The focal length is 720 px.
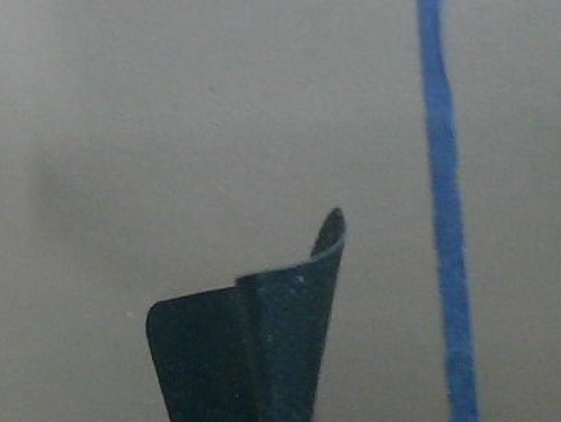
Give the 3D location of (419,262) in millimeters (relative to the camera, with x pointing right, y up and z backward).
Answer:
(49, -18, -261)

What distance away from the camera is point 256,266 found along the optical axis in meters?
0.266

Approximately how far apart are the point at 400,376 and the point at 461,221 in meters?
0.059

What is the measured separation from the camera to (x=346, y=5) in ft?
0.854

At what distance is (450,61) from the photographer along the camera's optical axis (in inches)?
10.14

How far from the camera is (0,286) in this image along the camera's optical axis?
27.6 cm

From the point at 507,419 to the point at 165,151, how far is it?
0.504 ft

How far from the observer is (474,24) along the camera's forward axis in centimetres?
25.6

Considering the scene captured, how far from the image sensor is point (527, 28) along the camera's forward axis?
0.836 ft

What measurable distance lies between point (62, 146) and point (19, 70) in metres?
0.035

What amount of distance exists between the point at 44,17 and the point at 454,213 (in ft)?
0.565

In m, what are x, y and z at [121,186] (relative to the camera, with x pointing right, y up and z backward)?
(-0.061, 0.009, -0.270)

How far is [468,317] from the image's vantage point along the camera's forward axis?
260 millimetres

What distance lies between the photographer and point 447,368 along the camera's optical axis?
261 mm

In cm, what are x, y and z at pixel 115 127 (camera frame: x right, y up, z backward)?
(-6.3, 3.2, -27.0)

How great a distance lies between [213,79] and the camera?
26.6cm

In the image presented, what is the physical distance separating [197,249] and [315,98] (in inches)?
2.79

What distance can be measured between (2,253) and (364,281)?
0.140 m
